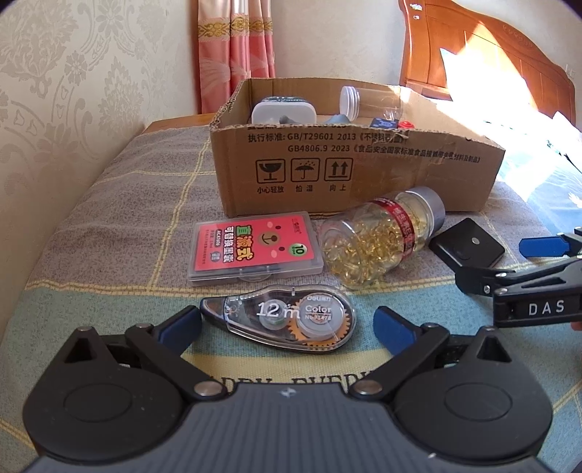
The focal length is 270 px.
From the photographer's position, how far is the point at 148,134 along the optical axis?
35.6cm

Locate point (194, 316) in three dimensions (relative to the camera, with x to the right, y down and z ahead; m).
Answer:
(-0.048, 0.037, 0.131)

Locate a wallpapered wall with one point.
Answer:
[73, 91]

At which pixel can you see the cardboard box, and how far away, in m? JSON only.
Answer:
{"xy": [357, 171], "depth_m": 0.188}

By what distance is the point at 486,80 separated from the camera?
94.7cm

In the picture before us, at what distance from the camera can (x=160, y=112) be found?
1.616ft

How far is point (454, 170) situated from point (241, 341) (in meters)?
0.205

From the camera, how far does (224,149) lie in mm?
168

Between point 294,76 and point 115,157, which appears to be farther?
point 294,76

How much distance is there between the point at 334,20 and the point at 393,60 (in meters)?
0.384

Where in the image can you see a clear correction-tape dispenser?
[287, 318]

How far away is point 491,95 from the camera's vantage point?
0.965 metres

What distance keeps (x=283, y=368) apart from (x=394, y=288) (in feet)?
0.293

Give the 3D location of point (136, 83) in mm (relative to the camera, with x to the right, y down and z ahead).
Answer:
(-266, -284, 359)

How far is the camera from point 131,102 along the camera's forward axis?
0.354 meters

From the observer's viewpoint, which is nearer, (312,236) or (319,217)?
(312,236)

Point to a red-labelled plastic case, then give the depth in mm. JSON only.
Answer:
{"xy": [255, 249], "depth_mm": 178}

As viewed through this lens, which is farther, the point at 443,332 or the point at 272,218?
the point at 272,218

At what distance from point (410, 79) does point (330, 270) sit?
134.0cm

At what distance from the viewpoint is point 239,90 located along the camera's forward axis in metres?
0.272

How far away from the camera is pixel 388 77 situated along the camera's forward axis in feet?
3.969
